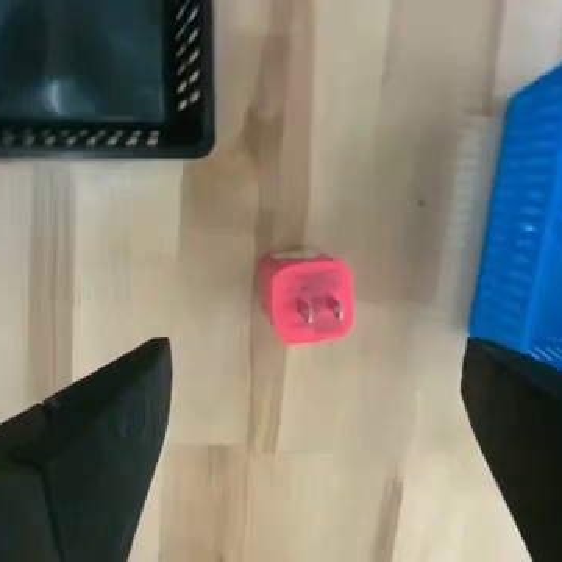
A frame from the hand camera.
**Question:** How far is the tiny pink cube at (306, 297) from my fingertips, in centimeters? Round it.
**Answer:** approx. 10 centimeters

